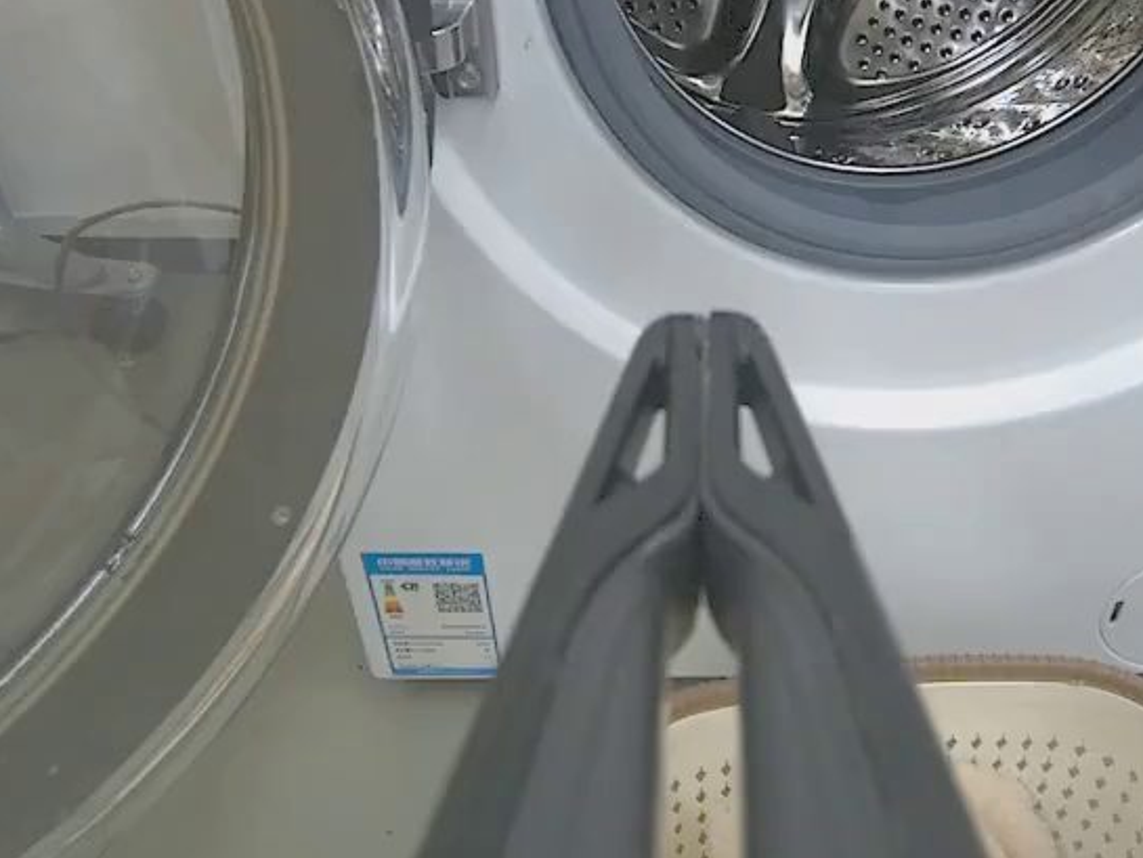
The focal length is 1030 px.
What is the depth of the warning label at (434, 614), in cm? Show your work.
Actual size ≈ 6.7 cm
Edges: (376, 614), (491, 614)
Size in the image = 491 - 376 = 115 px
Depth = focal length · actual size / size in the image = 1030 · 6.7 / 115 = 60.0 cm
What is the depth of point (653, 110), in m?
0.445
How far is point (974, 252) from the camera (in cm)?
48.1
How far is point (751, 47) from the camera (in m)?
0.815
